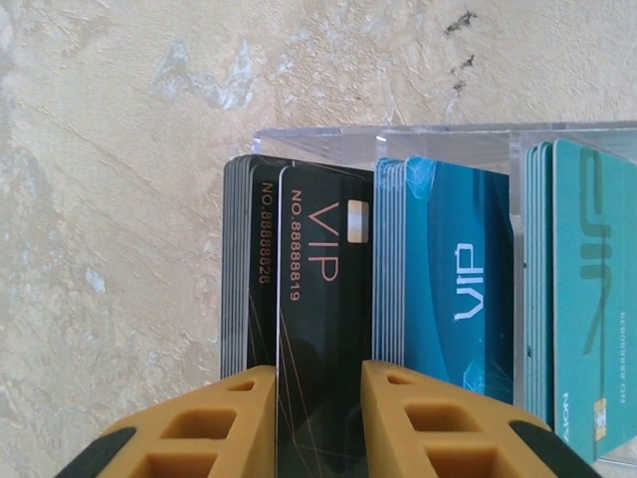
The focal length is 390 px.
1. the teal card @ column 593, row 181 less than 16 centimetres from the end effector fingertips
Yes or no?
yes
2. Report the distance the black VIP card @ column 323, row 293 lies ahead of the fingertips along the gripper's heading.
Estimated 8 millimetres.
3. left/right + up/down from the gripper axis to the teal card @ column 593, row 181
Move 75 millimetres to the right and 40 millimetres up.
